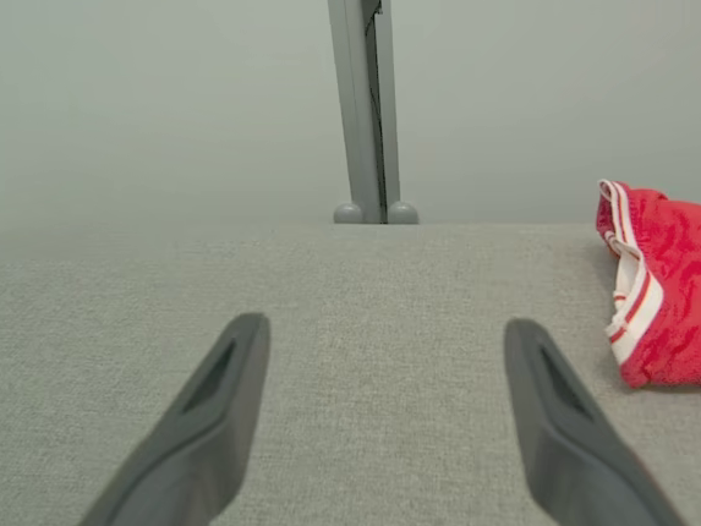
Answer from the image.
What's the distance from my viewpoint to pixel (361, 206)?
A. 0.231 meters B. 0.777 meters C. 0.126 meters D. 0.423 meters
B. 0.777 meters
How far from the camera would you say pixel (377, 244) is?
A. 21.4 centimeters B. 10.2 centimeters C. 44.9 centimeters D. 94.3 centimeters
C. 44.9 centimeters
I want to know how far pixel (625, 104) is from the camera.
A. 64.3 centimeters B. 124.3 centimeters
A. 64.3 centimeters
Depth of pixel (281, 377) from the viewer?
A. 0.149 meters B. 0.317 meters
B. 0.317 meters
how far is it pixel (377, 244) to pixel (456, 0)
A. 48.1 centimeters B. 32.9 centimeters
B. 32.9 centimeters
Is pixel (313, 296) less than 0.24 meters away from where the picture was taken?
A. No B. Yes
A. No
